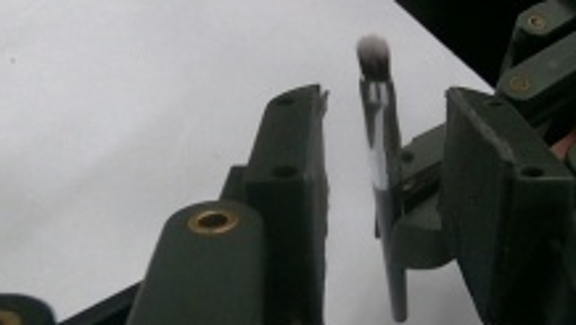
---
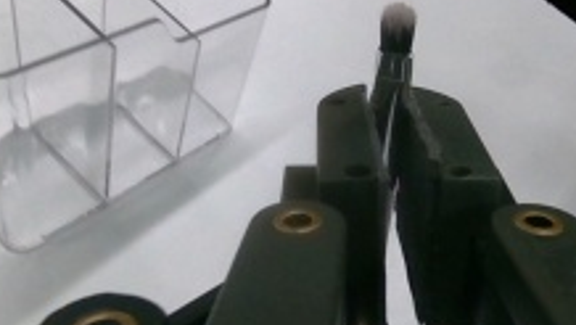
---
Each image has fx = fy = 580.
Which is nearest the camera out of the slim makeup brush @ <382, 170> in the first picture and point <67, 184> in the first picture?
The slim makeup brush @ <382, 170> in the first picture
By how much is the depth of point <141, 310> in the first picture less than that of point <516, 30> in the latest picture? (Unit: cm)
42.1 cm
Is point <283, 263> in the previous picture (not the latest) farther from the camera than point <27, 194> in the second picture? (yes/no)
No
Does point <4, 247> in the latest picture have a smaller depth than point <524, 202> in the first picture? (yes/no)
No
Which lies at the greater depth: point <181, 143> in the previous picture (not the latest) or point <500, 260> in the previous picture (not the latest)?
Point <181, 143> in the previous picture (not the latest)
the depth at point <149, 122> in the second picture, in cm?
25.2 cm
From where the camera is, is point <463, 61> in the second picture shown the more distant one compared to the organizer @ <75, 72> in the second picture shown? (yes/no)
Yes
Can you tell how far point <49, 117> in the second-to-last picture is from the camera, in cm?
24.5 cm
